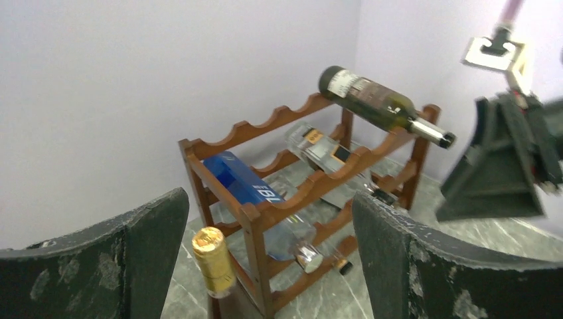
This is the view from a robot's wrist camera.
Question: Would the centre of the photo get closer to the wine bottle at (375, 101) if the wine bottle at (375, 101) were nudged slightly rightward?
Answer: no

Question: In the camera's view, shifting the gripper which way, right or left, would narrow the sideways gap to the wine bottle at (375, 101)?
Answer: right

